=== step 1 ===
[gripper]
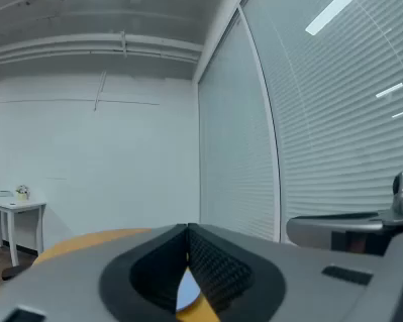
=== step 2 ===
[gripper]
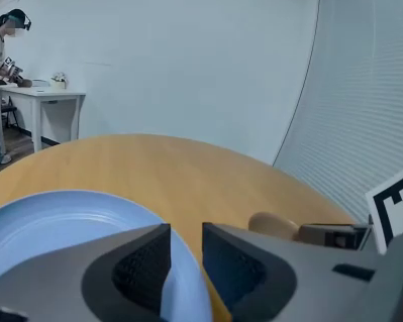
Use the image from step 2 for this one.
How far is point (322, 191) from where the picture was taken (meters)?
0.68
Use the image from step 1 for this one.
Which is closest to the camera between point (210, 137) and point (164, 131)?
point (210, 137)
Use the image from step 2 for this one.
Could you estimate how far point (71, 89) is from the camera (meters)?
1.14
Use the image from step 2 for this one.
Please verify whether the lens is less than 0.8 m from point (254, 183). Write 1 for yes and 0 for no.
1
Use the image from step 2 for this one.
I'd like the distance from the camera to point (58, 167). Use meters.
0.23
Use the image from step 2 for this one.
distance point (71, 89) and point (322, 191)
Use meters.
2.21
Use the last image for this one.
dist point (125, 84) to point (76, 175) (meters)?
1.26
